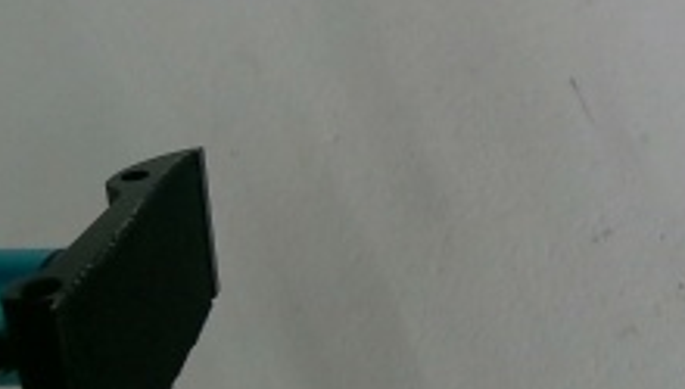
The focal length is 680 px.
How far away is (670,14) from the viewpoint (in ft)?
0.636

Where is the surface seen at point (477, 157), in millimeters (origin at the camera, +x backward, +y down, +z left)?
(-186, -11, -38)

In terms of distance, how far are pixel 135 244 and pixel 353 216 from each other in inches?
4.15

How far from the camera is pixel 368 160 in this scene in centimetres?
18.4

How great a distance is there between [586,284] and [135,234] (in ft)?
0.460

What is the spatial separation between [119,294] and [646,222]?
15.7 centimetres

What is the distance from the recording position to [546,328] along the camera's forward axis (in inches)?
7.21

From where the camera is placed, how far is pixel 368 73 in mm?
186

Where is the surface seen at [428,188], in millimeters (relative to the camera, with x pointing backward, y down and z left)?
(-185, -2, -24)

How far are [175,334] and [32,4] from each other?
128 millimetres

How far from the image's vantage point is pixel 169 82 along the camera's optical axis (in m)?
0.183

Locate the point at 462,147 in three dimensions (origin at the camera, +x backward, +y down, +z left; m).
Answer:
(-0.186, -0.013, -0.034)

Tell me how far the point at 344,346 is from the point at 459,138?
64 mm

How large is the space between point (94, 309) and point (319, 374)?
0.376ft

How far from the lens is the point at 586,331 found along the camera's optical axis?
0.603 feet

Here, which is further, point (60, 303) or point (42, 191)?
point (42, 191)

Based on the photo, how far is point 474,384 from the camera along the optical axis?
0.593ft

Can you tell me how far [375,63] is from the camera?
0.613ft

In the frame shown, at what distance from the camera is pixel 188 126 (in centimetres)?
18.2

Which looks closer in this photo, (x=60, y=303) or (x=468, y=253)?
(x=60, y=303)

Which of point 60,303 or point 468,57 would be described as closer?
point 60,303
